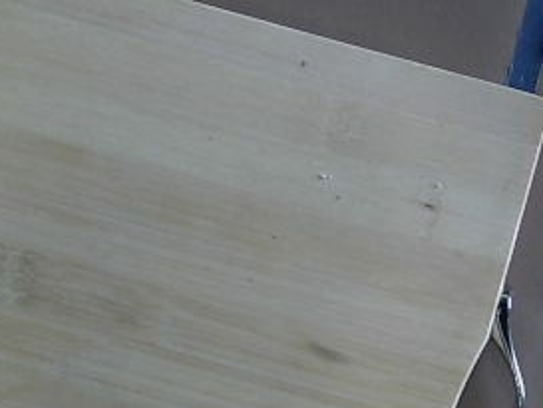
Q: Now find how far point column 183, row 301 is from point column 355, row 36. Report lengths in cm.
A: 10.6 centimetres.
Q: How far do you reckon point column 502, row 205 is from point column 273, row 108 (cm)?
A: 8.2 centimetres.
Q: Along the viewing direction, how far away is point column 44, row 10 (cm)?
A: 32.5 centimetres.
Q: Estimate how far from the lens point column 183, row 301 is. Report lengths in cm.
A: 31.3 centimetres.
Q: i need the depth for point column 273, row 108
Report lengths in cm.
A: 31.1 centimetres.
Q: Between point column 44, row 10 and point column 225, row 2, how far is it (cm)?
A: 5.9 centimetres.
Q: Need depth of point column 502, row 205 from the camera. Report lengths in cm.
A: 29.6 centimetres.
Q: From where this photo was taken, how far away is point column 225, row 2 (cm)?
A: 32.3 centimetres.
